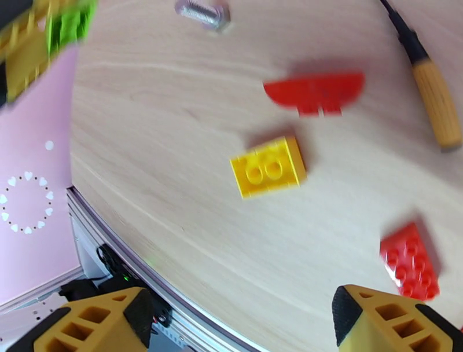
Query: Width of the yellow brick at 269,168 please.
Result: Around 0.032 m.
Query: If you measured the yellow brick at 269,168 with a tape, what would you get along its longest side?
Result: Around 0.051 m.
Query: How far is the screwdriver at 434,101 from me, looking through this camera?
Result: Around 0.099 m.
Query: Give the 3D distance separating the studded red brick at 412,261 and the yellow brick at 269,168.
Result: Around 0.124 m.
